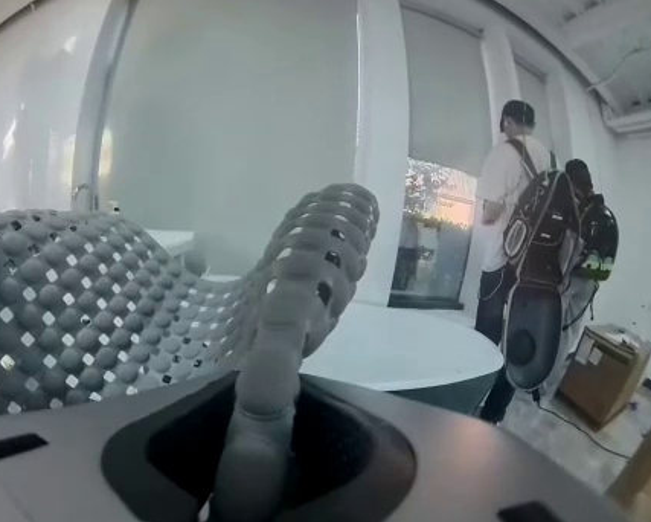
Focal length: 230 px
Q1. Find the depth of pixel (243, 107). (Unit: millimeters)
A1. 1049

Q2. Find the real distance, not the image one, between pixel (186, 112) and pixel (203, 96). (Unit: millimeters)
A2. 127

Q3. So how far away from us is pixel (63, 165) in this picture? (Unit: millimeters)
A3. 706

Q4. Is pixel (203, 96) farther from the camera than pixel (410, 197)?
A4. No.

